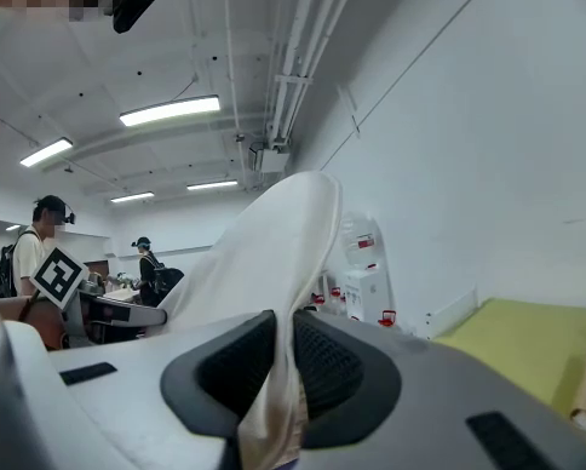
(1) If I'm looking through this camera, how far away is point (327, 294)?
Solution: About 266 cm.
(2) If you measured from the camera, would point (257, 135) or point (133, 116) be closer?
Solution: I'd say point (133, 116).
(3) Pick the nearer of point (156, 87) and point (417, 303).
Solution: That would be point (417, 303).
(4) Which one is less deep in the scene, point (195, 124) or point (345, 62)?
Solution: Looks like point (345, 62).
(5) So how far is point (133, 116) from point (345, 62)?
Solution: Around 260 cm.
